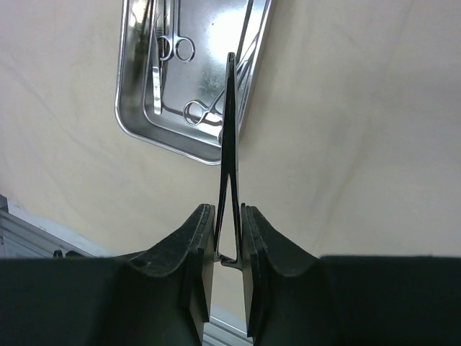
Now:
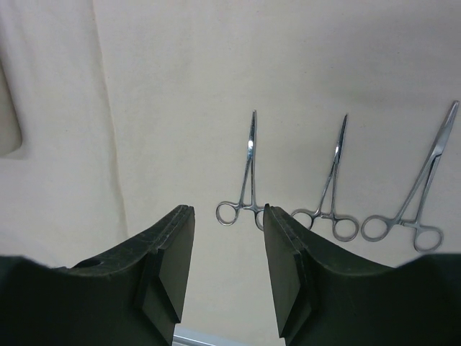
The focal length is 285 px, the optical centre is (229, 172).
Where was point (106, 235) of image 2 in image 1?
hidden
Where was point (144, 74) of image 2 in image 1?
[423, 115]
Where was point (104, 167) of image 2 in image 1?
[325, 188]
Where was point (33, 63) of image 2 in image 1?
[299, 78]
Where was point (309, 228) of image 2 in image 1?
on the gripper
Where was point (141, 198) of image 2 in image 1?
[352, 226]
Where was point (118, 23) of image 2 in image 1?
[420, 64]
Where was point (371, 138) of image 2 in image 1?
out of view
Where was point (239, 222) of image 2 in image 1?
hidden
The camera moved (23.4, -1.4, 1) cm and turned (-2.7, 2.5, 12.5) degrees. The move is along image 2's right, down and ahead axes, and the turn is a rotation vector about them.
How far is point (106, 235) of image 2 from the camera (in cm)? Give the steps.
In image 1: hidden, so can't triangulate
Depth by eye ≈ 35.9 cm
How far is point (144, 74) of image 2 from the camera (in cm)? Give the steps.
In image 1: (423, 115)
Lens distortion: small
With the camera's turn undone = (423, 115) rotated by (2.7, -2.5, -12.5) degrees = (390, 64)
Shift in x = 390 − 144 = 246 px
Pixels from centre = 390 − 229 = 161 px
Depth = (focal length × move right − pixels from centre × move ahead) ÷ shift = (285 × 23.4 − 161 × 1) ÷ 246 = (6669 − 161) ÷ 246 = 6508 ÷ 246 = 26.5 cm
